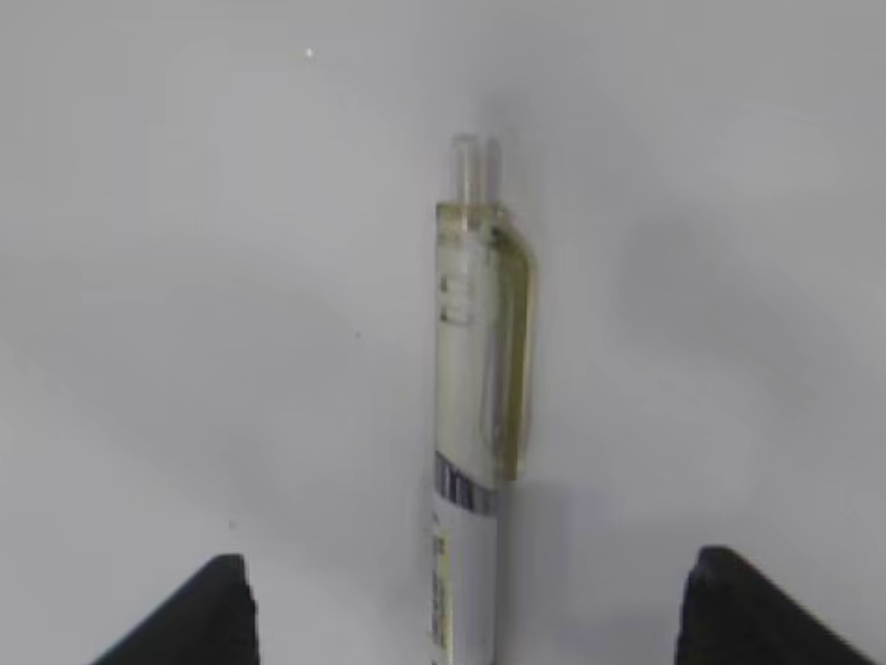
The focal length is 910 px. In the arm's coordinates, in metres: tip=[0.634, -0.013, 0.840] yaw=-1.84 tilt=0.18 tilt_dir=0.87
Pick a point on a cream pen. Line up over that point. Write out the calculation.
Cream pen: at (473, 531)
Going straight down, the gripper lands at: (494, 452)
Offset right in the image ≈ -0.003 m
Offset up in the image ≈ -0.014 m
Image right, in the arm's axes = (cos(yaw), sin(yaw)) = (cos(-1.84), sin(-1.84)) = (-0.266, -0.964)
Image up, in the arm's axes = (-sin(yaw), cos(yaw)) = (0.964, -0.266)
Move = offset right × image right + offset up × image up = -0.003 × (-0.266, -0.964) + (-0.014) × (0.964, -0.266) = (-0.013, 0.007) m
New position = tip + move = (0.634, -0.013) + (-0.013, 0.007) = (0.621, -0.006) m
Distance to move = √((-0.013)² + 0.007²) = 0.015 m
Lined up before the move (within 0.02 m)? 0.015 < 0.02, so yes
